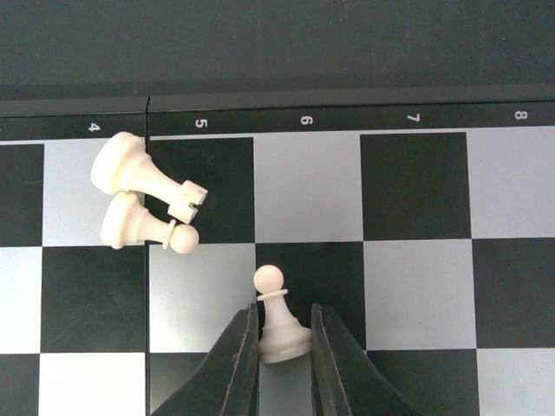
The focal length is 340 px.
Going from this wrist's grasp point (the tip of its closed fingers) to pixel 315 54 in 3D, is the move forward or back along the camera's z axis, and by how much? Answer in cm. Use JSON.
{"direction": "forward", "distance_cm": 2.2}

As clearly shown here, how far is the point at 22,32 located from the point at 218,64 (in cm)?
7.3

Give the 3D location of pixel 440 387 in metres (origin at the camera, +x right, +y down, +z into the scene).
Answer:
(0.048, 0.051, 0.096)

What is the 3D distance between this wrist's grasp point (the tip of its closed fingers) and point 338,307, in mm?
17

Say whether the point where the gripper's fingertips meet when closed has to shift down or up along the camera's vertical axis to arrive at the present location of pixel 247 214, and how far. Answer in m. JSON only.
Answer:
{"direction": "up", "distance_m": 0.032}

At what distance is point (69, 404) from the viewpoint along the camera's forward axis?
98mm

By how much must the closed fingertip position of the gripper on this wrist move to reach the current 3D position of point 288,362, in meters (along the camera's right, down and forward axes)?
(0.001, 0.011, 0.002)

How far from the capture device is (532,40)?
0.12m

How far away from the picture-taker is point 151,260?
100 millimetres

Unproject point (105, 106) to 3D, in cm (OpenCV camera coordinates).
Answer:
(-5.2, -3.2, 10.4)

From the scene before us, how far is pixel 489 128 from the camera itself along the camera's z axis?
99 millimetres

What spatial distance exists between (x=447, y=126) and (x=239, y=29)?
7.7 centimetres

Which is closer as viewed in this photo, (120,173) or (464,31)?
(120,173)

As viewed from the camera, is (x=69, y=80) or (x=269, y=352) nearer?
(x=269, y=352)

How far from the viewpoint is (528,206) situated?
9.8cm

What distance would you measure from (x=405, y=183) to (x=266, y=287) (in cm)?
5.0

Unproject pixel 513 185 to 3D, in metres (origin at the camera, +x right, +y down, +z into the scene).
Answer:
(0.070, -0.007, 0.098)

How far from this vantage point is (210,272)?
0.325ft

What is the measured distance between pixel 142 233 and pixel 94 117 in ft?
0.14

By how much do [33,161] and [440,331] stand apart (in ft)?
0.43

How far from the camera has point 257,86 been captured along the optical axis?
0.384 feet

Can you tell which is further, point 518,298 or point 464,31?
point 464,31

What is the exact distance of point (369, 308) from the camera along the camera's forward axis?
0.319ft

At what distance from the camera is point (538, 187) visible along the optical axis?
0.10 meters
